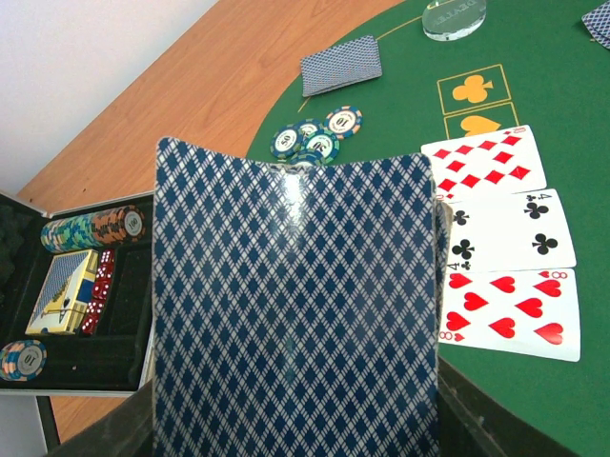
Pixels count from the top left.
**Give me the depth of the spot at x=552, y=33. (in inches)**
I'd estimate 12.8 in.

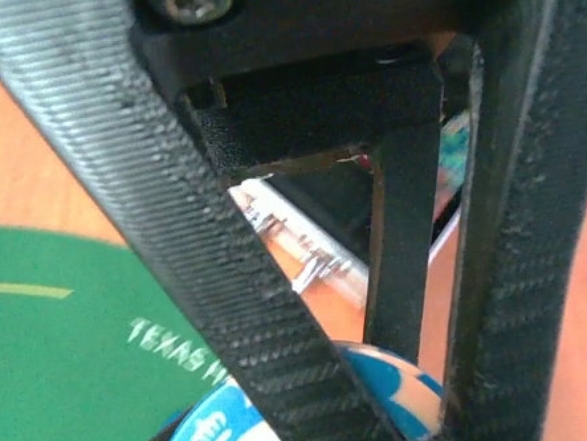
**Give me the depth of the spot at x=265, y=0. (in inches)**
I'd estimate 2.0 in.

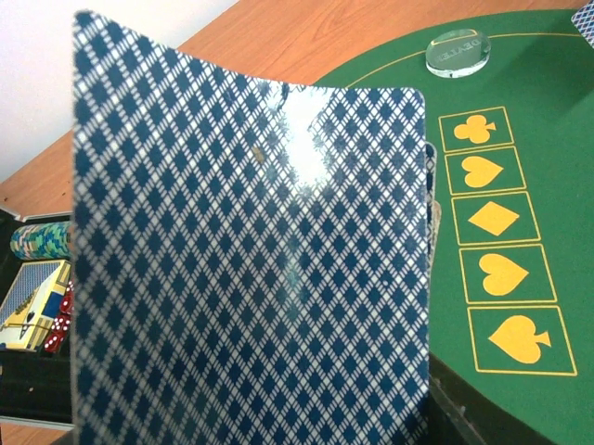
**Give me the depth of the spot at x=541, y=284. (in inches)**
I'd estimate 9.7 in.

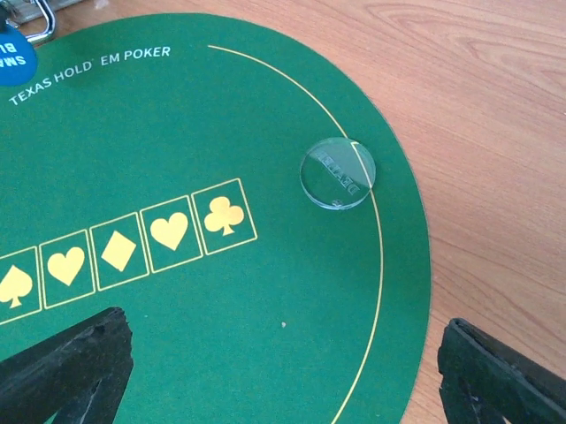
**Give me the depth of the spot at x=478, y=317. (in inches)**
I'd estimate 9.6 in.

